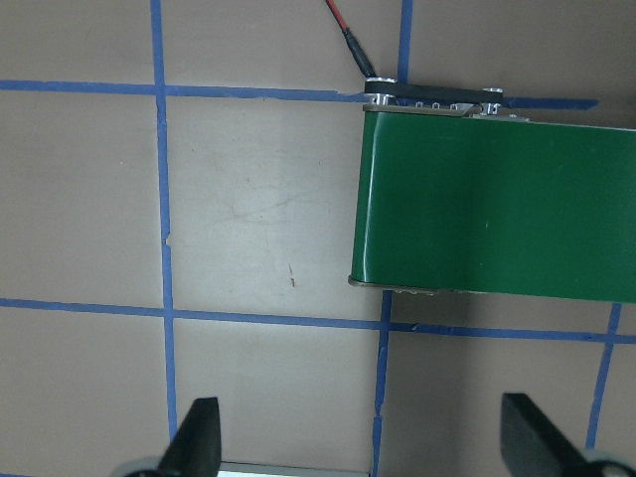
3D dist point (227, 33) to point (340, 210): 0.204 m
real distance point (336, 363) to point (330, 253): 0.127 m
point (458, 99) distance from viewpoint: 0.395 m
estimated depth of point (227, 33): 0.443 m
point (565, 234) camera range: 0.398 m
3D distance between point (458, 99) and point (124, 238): 0.365 m
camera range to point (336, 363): 0.517 m
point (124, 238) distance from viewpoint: 0.497 m
